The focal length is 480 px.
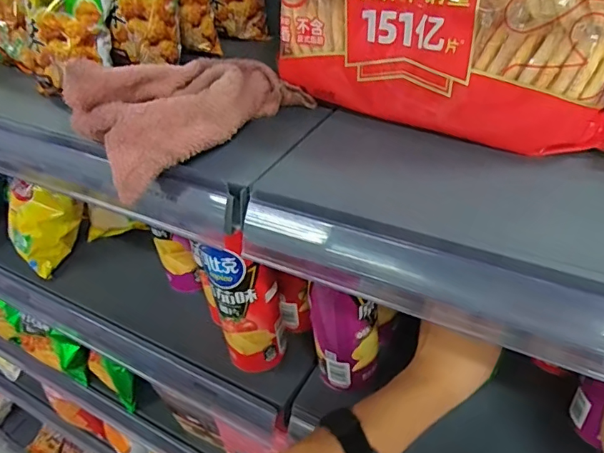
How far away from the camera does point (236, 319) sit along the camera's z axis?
0.49 metres

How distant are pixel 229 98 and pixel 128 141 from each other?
0.266ft

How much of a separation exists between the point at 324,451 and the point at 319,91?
0.28 meters

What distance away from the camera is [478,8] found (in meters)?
0.30

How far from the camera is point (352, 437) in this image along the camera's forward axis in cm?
36.6

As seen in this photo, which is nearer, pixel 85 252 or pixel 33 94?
pixel 33 94

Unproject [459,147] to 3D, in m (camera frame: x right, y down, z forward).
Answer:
(0.119, -0.060, 0.361)

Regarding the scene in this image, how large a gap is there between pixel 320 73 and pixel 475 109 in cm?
13.0

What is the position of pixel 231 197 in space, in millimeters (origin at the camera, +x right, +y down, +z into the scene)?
(-49, -20, 338)

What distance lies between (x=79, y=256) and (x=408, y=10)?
60.2cm

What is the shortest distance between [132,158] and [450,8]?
0.24m

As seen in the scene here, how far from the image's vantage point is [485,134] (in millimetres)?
333

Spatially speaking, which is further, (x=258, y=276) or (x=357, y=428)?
(x=258, y=276)

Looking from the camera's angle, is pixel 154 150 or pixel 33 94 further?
pixel 33 94

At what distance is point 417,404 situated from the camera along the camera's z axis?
0.38 m

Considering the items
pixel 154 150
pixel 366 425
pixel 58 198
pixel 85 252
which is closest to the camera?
pixel 154 150

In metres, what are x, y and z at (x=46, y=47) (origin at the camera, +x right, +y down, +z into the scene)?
(-0.232, -0.163, 0.446)

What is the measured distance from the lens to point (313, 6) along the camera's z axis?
0.37 m

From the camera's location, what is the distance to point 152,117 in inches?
13.75

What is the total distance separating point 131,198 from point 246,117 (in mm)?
113

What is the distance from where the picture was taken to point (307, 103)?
42.0 centimetres

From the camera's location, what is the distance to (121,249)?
734 mm

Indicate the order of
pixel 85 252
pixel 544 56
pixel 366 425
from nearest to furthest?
pixel 544 56 < pixel 366 425 < pixel 85 252
